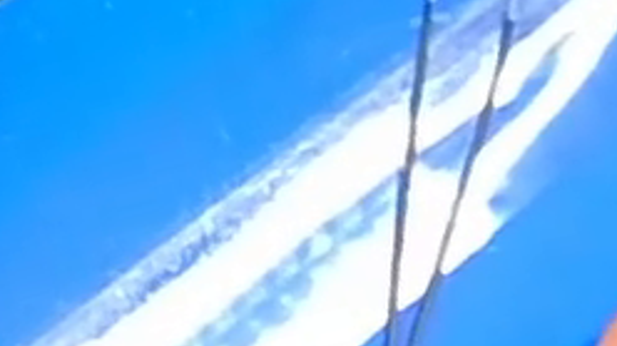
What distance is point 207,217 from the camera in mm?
358

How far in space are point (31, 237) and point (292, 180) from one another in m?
0.061

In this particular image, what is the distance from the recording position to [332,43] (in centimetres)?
37.1

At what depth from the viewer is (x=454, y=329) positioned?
354 mm

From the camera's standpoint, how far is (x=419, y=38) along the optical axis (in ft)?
1.209

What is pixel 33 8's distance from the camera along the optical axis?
1.207 feet

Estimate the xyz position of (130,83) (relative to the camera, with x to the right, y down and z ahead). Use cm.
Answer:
(-4.2, -2.1, 36.7)

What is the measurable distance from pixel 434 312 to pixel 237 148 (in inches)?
2.35

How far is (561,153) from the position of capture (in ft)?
1.186

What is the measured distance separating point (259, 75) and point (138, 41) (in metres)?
0.030

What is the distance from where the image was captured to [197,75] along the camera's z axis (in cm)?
36.8

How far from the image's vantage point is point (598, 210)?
36.0 centimetres

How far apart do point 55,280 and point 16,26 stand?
61mm

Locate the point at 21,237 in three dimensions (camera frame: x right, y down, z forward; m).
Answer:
(-0.066, 0.015, 0.355)

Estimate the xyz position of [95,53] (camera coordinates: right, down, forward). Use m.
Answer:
(-0.050, -0.028, 0.368)

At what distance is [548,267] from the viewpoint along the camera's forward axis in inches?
14.06
